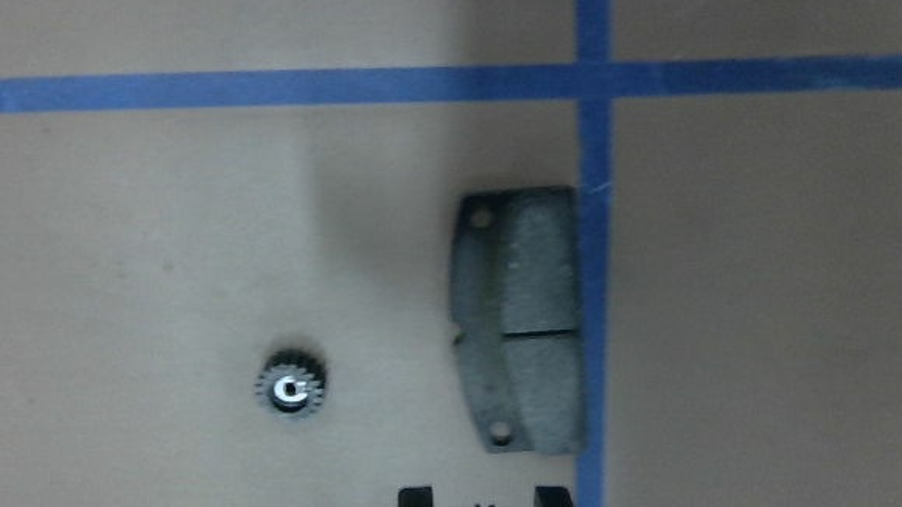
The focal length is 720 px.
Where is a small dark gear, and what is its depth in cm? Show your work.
Pixel: (293, 378)
Opposite edges: (264, 369), (323, 398)
Apparent size = √((323 - 264)² + (398 - 369)²) = 66 px
Real size ≈ 2.1 cm
Depth = focal length × real size / apparent size = 720 × 2.1 / 66 = 22.9 cm
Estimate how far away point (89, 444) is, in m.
0.245
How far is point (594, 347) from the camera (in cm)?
23.5
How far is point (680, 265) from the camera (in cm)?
22.7
